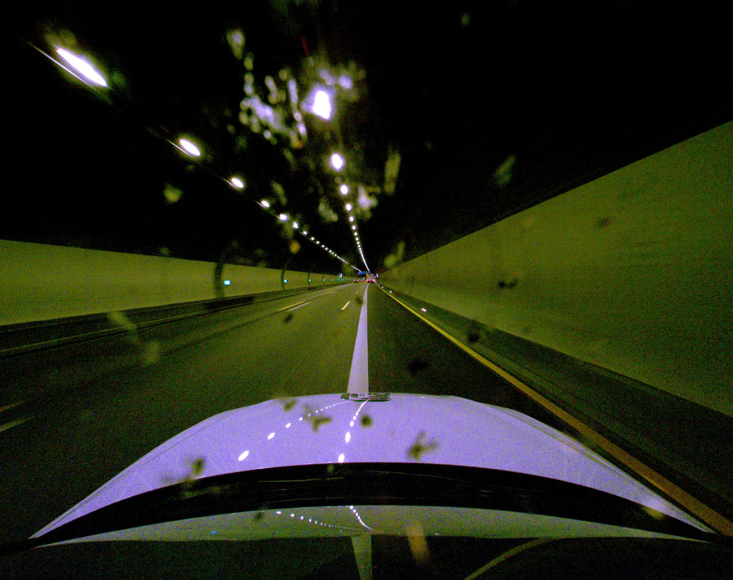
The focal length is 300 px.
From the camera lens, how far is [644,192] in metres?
4.18

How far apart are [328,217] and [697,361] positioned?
3147 cm

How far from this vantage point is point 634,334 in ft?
14.4

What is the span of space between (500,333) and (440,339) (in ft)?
5.00

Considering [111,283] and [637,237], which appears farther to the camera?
[111,283]

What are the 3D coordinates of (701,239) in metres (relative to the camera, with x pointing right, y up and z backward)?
(3.90, 0.58, -3.59)

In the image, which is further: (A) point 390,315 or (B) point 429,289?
(B) point 429,289

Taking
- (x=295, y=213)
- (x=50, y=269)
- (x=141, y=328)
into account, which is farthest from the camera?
(x=295, y=213)

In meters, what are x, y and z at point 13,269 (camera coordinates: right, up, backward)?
(-12.89, 0.73, -10.84)

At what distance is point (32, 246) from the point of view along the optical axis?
1128 cm

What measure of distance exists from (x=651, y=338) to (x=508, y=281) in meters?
4.42

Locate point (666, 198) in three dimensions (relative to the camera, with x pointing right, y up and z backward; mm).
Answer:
(3833, 1155, -3912)

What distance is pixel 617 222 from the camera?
4.71 metres

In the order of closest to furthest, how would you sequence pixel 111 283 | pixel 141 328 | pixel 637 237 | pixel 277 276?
pixel 637 237
pixel 141 328
pixel 111 283
pixel 277 276

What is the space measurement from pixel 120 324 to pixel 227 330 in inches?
130

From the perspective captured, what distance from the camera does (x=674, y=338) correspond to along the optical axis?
384 cm

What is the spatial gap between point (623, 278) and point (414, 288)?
19488 millimetres

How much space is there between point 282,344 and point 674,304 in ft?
22.3

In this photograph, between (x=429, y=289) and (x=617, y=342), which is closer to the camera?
(x=617, y=342)

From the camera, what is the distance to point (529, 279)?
24.3 ft

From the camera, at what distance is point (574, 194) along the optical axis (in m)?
5.47

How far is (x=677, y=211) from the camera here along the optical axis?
3.83 metres

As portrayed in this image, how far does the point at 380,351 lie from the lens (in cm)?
653
